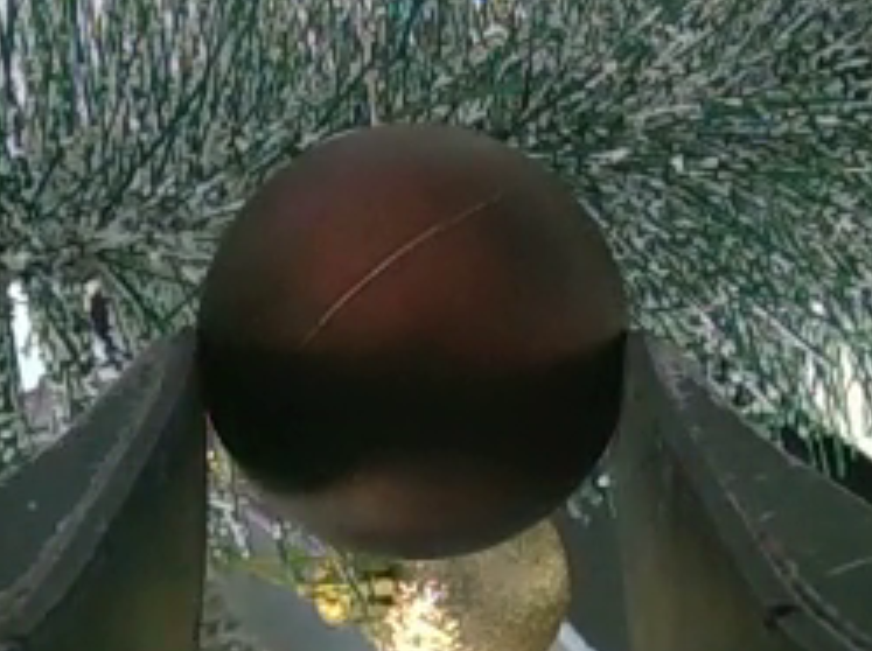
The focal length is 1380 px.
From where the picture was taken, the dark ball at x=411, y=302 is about 13.3 cm away.
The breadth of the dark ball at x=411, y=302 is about 4.4 cm.
